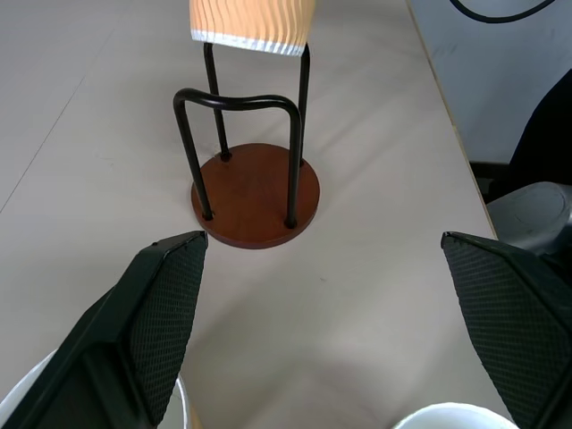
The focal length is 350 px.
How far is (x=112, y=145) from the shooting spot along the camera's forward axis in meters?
0.332

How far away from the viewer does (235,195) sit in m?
0.289

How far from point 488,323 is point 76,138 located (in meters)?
0.372

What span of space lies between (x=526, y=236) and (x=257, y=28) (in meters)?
0.416

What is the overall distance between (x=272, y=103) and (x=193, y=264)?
112mm

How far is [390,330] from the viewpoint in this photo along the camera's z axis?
0.783 ft

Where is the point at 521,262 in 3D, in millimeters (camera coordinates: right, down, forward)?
(50, 10, 74)

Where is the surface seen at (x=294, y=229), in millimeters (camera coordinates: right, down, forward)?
(6, 10, 272)

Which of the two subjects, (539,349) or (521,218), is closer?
(539,349)

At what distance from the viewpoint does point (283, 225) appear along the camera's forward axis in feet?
0.897

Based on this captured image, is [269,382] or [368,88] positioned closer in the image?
[269,382]

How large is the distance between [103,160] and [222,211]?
0.135 m

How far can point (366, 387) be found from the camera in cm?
22.0

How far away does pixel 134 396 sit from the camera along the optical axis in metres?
0.064

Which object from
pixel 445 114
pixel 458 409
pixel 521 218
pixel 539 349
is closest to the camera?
pixel 539 349

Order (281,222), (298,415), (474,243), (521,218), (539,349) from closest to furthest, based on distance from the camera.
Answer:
1. (539,349)
2. (474,243)
3. (298,415)
4. (281,222)
5. (521,218)

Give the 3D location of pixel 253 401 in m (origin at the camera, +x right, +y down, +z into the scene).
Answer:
(-0.021, 0.114, 0.214)

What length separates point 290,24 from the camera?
0.159 m

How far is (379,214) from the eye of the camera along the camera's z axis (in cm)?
28.9

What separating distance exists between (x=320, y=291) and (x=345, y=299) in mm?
19

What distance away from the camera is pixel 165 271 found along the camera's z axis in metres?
0.074

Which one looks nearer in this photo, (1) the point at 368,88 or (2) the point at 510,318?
(2) the point at 510,318

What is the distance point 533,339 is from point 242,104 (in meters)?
0.153
